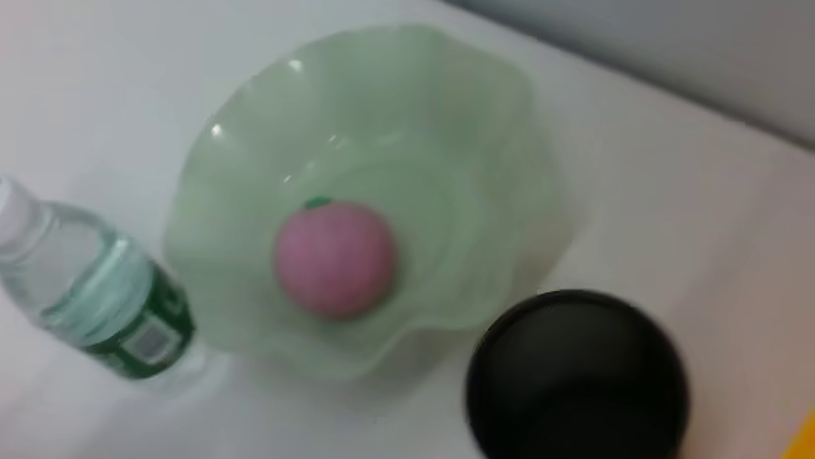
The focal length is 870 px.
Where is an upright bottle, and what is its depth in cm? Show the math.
Location: (78, 280)
Endpoints: (35, 325), (106, 222)
Apparent size = √((106 − 35)² + (325 − 222)²) = 125 px
Physical size ≈ 5.9 cm
Distance from the camera = focal length × physical size ÷ apparent size = 870 × 5.9 ÷ 125 = 41.1 cm
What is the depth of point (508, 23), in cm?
58.3
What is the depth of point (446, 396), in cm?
45.1
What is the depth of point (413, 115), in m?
0.528
